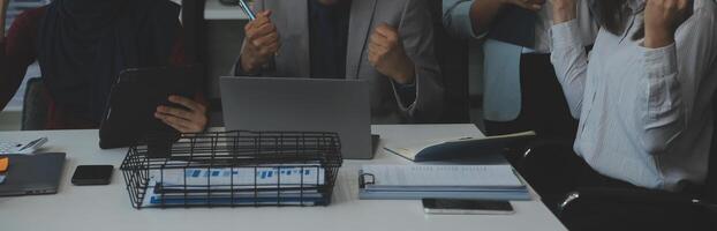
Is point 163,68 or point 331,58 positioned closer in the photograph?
point 163,68

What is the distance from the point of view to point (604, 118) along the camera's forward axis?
5.47 ft

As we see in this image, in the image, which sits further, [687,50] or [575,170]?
[575,170]

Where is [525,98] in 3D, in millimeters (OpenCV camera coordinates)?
(513, -51, 2254)

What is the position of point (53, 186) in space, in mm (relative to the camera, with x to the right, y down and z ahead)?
(-528, 123, 1268)

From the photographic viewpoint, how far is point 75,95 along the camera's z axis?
2039 mm

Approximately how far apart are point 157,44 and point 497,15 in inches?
40.2

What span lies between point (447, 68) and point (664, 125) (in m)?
1.22

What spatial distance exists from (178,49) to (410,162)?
91cm

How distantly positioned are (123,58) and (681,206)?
1466 millimetres

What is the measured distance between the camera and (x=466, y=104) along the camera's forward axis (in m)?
2.66

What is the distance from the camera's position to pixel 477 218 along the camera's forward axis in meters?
1.15

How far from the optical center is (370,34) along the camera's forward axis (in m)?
1.91

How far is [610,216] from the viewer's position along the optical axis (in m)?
1.52

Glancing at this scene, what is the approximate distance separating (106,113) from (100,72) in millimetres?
595

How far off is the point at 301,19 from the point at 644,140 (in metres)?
0.91

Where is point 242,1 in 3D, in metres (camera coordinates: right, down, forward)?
(-0.27, -0.27, 1.73)

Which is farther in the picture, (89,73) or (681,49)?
(89,73)

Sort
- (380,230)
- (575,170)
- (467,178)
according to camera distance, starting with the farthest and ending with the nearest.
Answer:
(575,170), (467,178), (380,230)

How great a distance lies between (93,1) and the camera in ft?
6.53

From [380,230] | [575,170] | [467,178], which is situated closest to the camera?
[380,230]

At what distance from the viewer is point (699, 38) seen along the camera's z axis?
4.75 feet

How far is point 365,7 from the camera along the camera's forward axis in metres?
1.93
